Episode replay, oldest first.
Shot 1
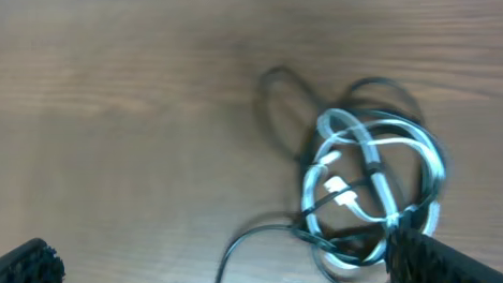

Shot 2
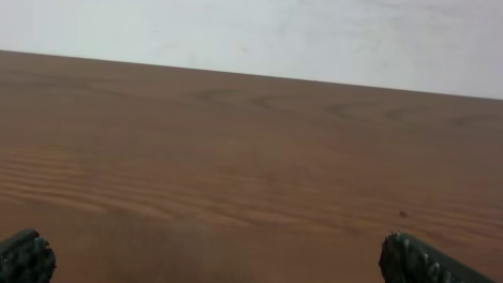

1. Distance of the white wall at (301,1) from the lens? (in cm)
approx. 54.9 cm
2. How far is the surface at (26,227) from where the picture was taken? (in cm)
approx. 27.9 cm
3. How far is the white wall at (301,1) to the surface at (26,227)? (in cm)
approx. 48.1 cm
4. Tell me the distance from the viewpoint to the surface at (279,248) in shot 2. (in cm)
approx. 30.8 cm
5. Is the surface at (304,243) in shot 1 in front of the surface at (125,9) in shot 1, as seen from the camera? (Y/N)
Y
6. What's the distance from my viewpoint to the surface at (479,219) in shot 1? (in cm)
approx. 34.3 cm
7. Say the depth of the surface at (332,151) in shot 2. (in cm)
approx. 44.4 cm
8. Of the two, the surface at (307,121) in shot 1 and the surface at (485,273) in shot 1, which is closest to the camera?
the surface at (485,273) in shot 1
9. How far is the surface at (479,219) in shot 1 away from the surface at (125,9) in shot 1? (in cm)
approx. 43.5 cm
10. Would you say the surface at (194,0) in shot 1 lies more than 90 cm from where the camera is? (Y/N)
N
